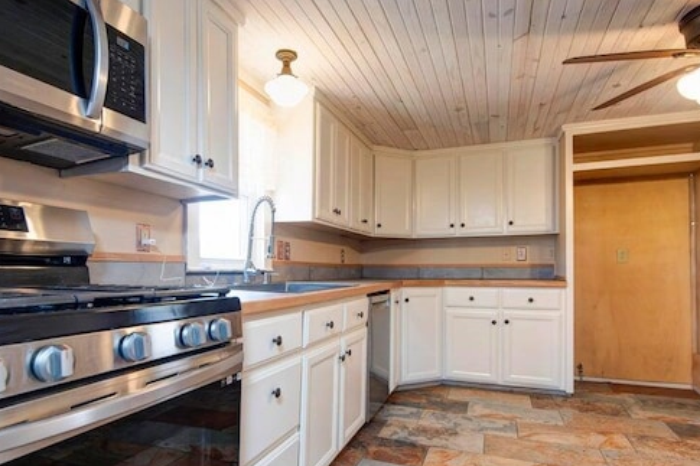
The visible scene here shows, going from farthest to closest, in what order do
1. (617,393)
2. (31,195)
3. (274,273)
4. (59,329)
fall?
(617,393)
(274,273)
(31,195)
(59,329)

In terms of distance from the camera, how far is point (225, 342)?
1194 millimetres

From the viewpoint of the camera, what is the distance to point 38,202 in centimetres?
138

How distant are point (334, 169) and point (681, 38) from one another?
2.05 metres

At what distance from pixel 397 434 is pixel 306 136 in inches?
76.2

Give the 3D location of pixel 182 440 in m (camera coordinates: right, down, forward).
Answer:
(-0.41, 0.51, 1.03)

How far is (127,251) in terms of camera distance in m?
1.68

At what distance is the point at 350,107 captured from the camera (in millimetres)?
3185

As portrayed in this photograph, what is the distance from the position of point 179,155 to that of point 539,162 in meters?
3.23

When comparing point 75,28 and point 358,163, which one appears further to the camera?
point 358,163

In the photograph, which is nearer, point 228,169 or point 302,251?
point 228,169

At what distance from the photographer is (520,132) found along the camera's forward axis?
3740 millimetres

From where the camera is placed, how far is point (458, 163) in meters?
4.15

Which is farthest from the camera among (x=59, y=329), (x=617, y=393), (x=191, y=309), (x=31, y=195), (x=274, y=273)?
(x=617, y=393)

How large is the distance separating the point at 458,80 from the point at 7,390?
2.68m

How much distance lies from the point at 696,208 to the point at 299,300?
371cm

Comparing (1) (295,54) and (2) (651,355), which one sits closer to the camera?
(1) (295,54)

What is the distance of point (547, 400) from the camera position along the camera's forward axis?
10.8ft

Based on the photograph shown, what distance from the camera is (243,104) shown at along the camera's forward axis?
103 inches

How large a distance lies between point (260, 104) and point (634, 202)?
10.8 feet

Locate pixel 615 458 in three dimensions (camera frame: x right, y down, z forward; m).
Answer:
(1.40, 1.19, 2.28)

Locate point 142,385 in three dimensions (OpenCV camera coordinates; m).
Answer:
(-0.44, 0.32, 0.90)

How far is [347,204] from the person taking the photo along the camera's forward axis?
3420 millimetres
